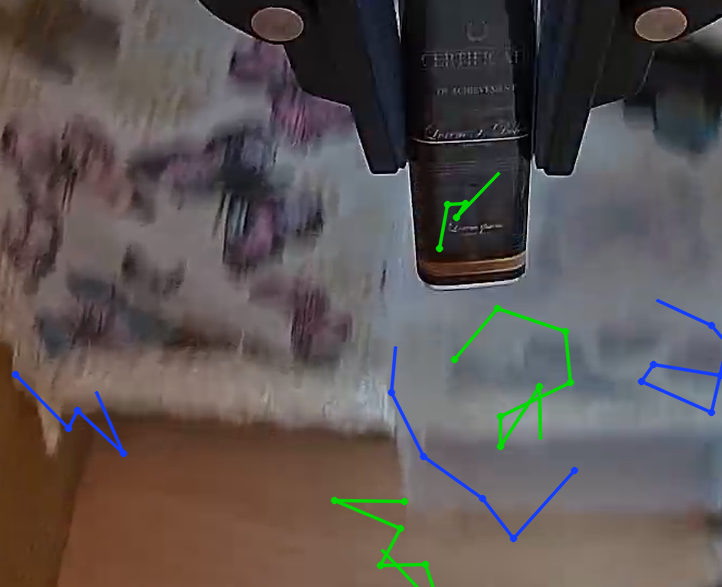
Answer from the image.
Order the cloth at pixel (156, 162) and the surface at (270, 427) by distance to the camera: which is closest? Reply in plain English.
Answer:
Closer: the cloth at pixel (156, 162)
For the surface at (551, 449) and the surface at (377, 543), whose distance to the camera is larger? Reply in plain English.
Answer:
The surface at (377, 543) is more distant.
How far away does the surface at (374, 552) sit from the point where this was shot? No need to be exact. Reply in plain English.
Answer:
The camera is 40 cm from the surface at (374, 552).
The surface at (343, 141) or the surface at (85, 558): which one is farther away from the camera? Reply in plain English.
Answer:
the surface at (85, 558)
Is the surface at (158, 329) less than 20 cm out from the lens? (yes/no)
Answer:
No
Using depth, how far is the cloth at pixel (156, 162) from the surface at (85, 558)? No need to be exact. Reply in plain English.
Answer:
Around 28 cm, point to point.
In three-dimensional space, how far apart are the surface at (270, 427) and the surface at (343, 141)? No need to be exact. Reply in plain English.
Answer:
I'd say 26 cm.
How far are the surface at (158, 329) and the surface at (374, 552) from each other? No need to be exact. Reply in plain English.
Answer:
Around 19 cm.
